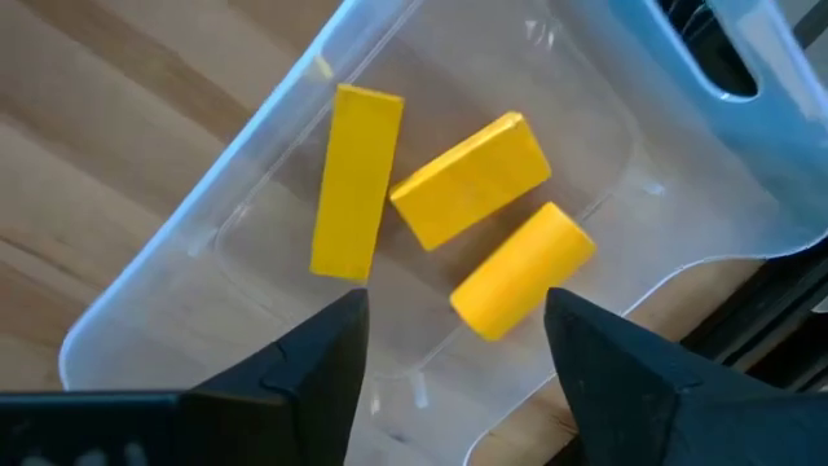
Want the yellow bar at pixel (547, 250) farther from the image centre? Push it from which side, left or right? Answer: left
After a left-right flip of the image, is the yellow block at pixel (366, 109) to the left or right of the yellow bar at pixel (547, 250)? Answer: right
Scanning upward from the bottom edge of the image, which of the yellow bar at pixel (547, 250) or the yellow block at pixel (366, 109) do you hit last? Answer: the yellow block
